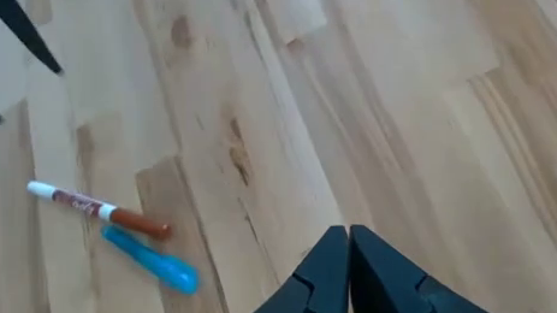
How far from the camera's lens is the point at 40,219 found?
1.044 feet

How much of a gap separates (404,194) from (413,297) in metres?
0.173

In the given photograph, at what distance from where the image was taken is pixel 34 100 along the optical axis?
36.3 centimetres

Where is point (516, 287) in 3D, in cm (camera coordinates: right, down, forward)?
(12.6, 6.9, 19.1)

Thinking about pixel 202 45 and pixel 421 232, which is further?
pixel 202 45

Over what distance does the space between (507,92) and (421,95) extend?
0.050m

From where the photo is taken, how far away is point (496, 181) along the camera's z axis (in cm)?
21.1

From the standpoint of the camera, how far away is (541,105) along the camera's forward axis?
0.214m

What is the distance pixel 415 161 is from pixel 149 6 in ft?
0.862

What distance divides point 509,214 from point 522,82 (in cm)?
8.1

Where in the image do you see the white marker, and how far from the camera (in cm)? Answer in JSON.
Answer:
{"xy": [96, 208], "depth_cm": 29.4}

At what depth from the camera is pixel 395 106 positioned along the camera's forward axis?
0.806ft

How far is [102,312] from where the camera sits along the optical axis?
274mm

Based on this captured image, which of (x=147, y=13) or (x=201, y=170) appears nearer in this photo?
(x=201, y=170)

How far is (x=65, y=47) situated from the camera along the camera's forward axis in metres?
0.370

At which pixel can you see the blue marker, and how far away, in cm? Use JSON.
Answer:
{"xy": [153, 261], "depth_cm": 26.2}

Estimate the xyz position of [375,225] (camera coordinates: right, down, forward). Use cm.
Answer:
(5.8, 4.1, 22.7)

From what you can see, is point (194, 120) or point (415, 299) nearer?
point (415, 299)

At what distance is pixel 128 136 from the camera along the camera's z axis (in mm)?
313
